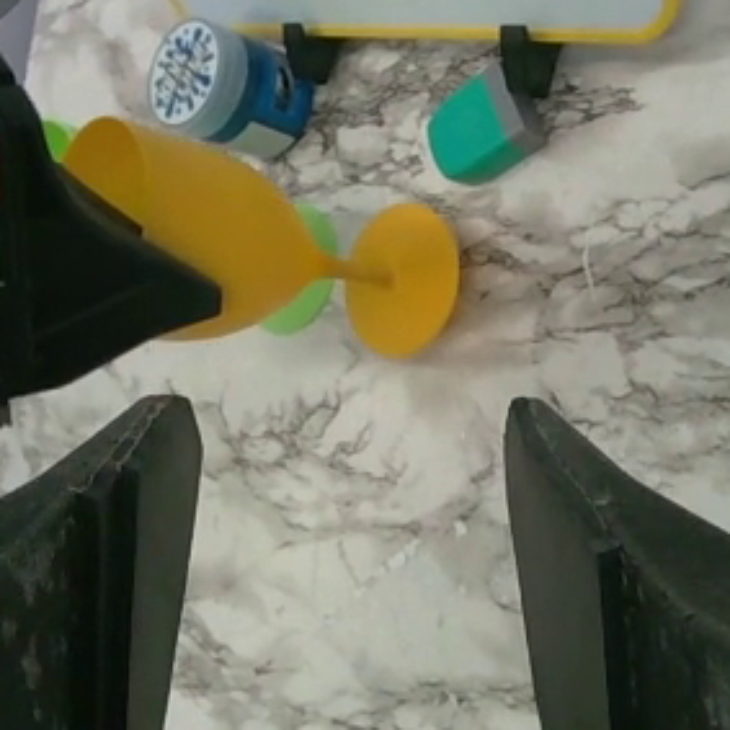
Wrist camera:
- If you kept only the pixel columns with index below width / 2, would the teal eraser near (483, 130) still be visible?
(a) no (b) yes
- a
- Suppose the lens faces south horizontally: is the teal eraser near (483, 130) more to the east or west of the image centre?
(a) west (b) east
- a
